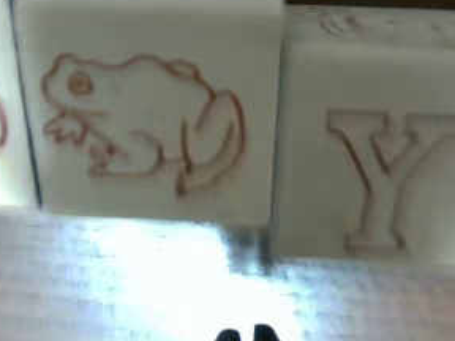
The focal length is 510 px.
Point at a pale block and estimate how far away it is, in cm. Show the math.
Pixel: (149, 44)
Edge pixels: (27, 91), (276, 101)
Apparent size = √((276 - 27)² + (101 - 91)²) = 249 px
Real size ≈ 2.9 cm
Distance = focal length · real size / apparent size = 510 · 2.9 / 249 = 5.9 cm
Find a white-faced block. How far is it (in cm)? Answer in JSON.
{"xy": [411, 82], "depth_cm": 5.8}
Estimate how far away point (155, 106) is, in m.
0.060
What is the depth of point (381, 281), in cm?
10.6
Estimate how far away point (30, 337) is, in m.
0.117
